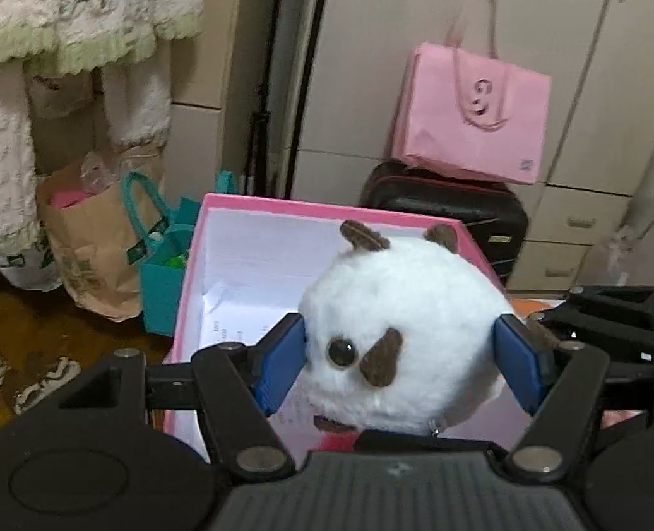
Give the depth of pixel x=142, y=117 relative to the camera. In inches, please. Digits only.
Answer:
40.2
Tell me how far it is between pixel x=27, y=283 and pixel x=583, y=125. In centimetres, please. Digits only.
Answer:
147.6
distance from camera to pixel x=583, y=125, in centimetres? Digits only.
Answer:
105.8
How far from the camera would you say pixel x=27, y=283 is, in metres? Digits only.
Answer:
1.001
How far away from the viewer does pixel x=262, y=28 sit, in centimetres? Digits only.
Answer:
112.3
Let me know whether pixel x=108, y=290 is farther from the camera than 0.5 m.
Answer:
Yes
